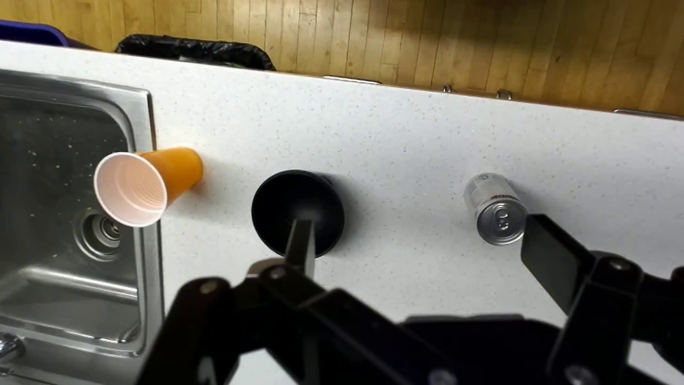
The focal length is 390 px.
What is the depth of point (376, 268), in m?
0.57
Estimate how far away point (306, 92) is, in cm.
51.1
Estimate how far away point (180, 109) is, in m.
0.54
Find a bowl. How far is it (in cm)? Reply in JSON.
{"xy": [288, 205], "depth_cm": 54.0}
